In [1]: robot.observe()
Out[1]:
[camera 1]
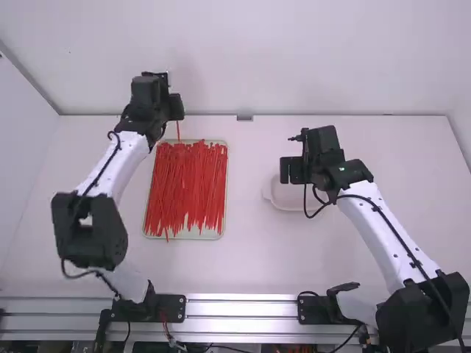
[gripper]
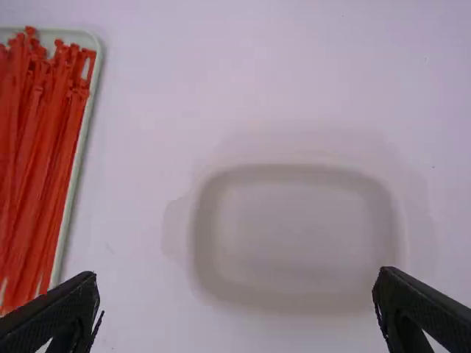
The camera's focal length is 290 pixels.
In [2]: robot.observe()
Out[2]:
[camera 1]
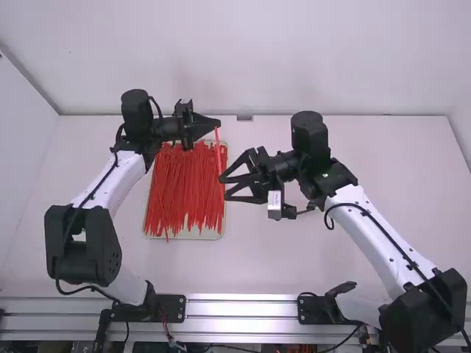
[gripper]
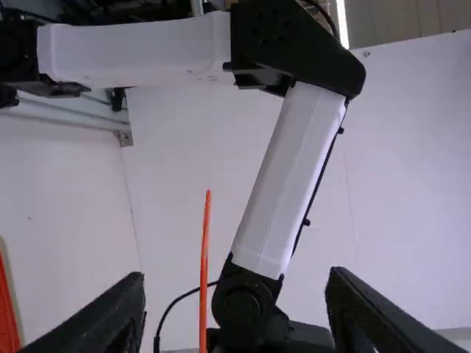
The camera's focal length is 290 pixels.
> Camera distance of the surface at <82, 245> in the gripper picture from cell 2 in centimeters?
59.4 centimeters
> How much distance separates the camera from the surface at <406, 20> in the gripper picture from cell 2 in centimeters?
173.7 centimeters
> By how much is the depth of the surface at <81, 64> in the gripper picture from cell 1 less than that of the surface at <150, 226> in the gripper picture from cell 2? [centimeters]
47.5 centimeters
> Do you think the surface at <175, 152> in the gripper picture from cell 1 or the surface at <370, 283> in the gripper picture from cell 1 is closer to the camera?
The surface at <370, 283> in the gripper picture from cell 1
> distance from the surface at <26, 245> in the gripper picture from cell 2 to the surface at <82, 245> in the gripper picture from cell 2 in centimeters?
14.1 centimeters
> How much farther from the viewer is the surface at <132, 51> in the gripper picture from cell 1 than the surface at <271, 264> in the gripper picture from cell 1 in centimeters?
5.7 centimeters
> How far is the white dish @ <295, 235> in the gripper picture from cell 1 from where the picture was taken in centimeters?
29.3 centimeters
